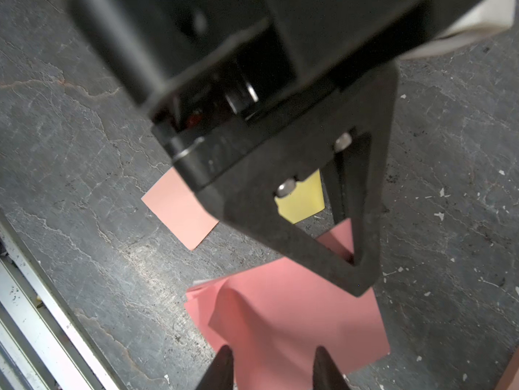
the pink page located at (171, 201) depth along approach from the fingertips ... 17.1 centimeters
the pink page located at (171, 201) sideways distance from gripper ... 11.1 centimeters to the left
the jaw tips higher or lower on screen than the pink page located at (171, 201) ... lower
